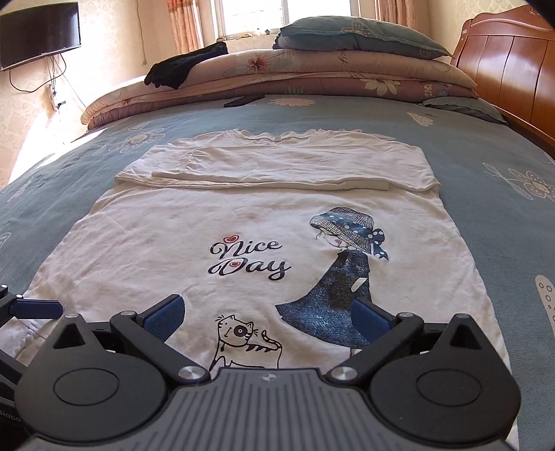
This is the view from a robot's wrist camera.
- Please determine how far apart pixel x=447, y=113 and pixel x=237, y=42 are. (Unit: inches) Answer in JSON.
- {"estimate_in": 87.8}
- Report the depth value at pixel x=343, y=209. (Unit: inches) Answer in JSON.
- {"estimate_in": 10.3}
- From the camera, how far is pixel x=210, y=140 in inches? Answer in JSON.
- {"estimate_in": 18.8}
